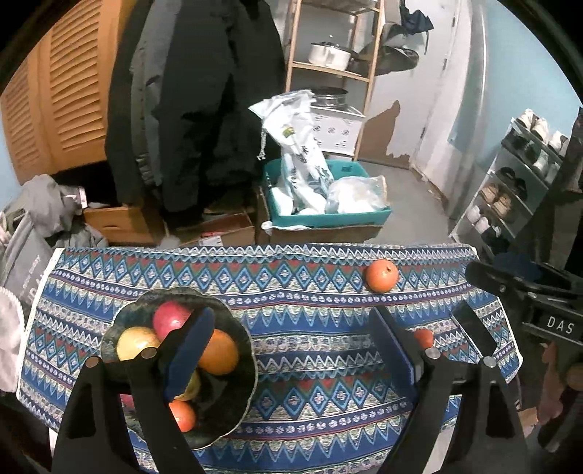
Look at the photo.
> How far from the spot at pixel (277,160) is the red apple at (169,317) in centimetres?
55.8
> What is the depth value of the orange at (218,352) in centimetres?
24.7
> Report the depth value at the red apple at (169,317). Use centimetres.
25.7
> Any idea how far the dark bowl at (237,393) is from the wooden shelf at (328,69) in centimetres?
86.1
> Please compare the dark bowl at (237,393) and the blue patterned cloth at (310,291) and say which is nearer to the camera.
dark bowl
